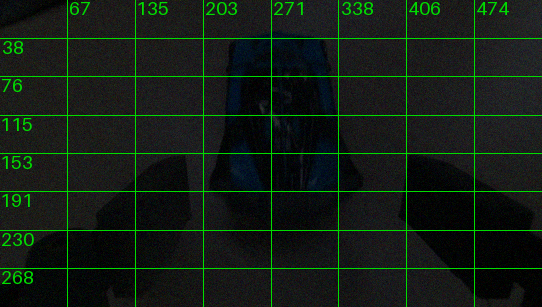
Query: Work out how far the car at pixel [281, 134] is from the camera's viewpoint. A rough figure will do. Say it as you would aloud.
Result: Six inches
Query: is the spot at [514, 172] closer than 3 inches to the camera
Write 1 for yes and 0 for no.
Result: 0
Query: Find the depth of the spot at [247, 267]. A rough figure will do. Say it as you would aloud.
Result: Five inches
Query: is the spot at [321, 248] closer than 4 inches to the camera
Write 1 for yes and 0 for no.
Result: 0
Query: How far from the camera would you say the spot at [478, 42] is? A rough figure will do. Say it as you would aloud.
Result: Nine inches
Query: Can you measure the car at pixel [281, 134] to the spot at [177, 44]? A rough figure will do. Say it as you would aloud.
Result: Six inches
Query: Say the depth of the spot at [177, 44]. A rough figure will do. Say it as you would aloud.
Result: Nine inches
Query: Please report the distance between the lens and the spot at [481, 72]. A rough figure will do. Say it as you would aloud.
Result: Eight inches
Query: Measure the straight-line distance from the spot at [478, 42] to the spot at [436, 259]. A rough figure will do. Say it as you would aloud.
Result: Seven inches
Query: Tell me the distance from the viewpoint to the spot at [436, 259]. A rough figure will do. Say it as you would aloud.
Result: Five inches
